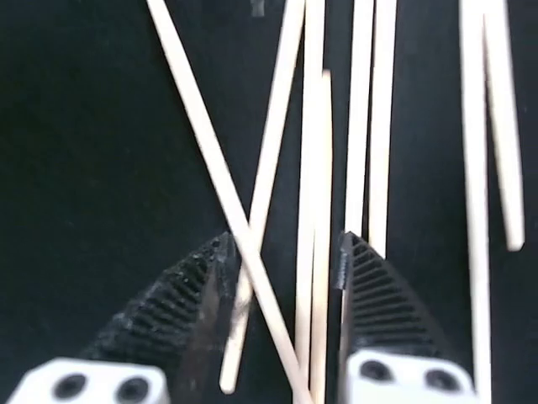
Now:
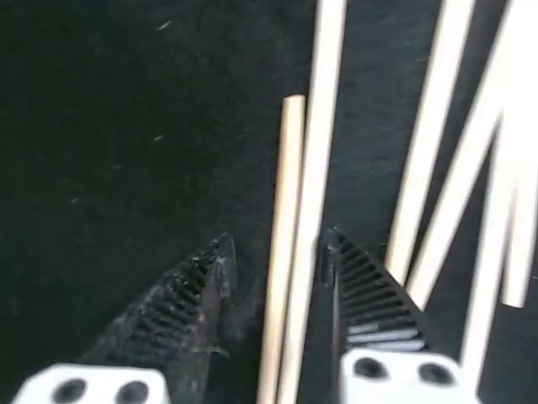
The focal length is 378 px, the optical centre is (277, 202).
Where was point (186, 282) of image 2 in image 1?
on the gripper
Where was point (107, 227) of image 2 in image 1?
[106, 263]
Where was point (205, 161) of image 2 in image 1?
[173, 183]
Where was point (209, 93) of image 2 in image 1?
[159, 123]
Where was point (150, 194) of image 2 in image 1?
[135, 224]
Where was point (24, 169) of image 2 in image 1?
[26, 230]
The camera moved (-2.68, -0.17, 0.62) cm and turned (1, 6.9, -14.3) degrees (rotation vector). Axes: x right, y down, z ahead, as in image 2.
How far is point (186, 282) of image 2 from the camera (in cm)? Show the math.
Same point in image 1: it moves with the camera, so can't triangulate
Estimated depth ≈ 10.9 cm
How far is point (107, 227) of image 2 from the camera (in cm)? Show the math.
Same point in image 1: (106, 263)
Lens distortion: small
Corrected for the turn = (106, 263) rotated by (-1, -6.9, 14.3) degrees = (36, 221)
Disparity in x = 36 − 107 = -71 px
Pixels from centre = 36 − 277 = -241 px
Depth = (focal length × move right − pixels from centre × move ahead) ÷ disparity = (378 × (-2.68) − (-241) × 0.62) ÷ (-71) = (-1013.04 − (-149.42)) ÷ (-71) = -863.62 ÷ (-71) = 12.2 cm
